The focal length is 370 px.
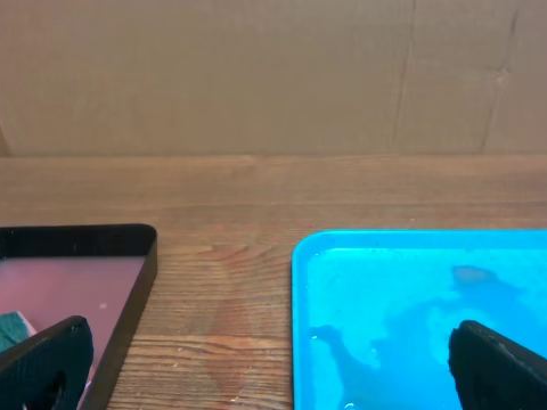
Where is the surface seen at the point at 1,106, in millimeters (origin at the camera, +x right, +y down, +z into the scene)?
(-457, -166, 615)

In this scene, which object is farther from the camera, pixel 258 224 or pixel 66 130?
pixel 66 130

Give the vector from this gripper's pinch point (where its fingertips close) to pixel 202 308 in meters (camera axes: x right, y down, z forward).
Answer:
(-0.062, 0.057, 0.232)

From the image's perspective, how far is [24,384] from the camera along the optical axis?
0.071 metres

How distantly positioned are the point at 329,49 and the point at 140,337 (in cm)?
46.1

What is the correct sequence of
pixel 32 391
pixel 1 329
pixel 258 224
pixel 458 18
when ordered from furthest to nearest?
pixel 458 18 > pixel 258 224 > pixel 1 329 > pixel 32 391

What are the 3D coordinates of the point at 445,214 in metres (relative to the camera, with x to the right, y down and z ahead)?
(0.209, 0.012, 0.449)

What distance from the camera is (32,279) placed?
0.353 metres

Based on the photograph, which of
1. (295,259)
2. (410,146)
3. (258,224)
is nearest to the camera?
(295,259)

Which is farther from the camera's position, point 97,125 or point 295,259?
point 97,125

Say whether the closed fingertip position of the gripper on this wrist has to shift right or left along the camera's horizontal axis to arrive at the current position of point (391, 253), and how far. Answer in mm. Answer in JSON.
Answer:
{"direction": "right", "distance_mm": 123}

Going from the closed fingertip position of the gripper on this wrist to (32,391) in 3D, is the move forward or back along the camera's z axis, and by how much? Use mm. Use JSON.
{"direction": "back", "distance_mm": 21}

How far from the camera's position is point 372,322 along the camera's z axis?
30.4cm

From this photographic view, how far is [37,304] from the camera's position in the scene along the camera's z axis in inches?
12.80

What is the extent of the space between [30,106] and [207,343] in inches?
21.65

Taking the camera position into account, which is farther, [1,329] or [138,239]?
[138,239]

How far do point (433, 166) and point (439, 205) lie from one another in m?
0.123

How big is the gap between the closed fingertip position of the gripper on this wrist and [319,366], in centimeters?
19.8

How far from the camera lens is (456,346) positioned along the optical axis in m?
0.099

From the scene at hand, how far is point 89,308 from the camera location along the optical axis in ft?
1.050

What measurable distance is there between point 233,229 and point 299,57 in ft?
0.954

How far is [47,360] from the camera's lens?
77 millimetres

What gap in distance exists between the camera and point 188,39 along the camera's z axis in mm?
549

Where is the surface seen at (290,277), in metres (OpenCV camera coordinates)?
(0.016, 0.070, 0.359)

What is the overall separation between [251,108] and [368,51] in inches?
7.75

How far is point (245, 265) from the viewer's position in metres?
0.376

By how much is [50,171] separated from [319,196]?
16.92 inches
